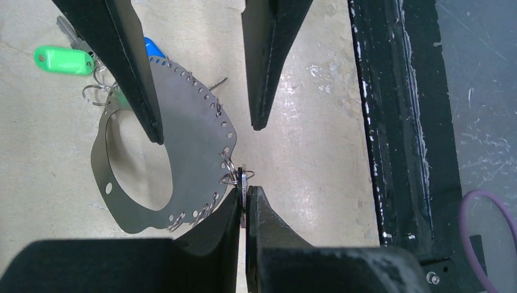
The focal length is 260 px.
Measured across, the green tag comes to 22 mm.
